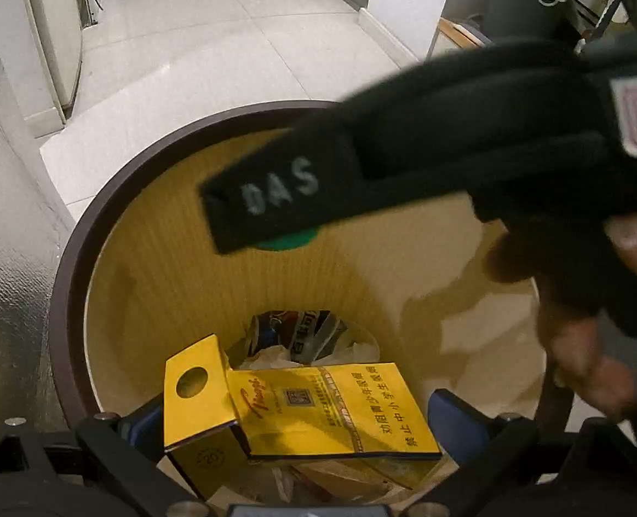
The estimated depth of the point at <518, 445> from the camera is 7.6 centimeters.
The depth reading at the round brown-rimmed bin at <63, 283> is 15.2 centimeters.
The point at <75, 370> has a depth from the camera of 13.5 centimeters.
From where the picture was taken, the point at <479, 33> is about 95.8 centimeters away.
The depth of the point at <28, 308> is 25.2 centimeters.
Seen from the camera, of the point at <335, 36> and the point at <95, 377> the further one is the point at <335, 36>.
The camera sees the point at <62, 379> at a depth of 13.0 centimeters.
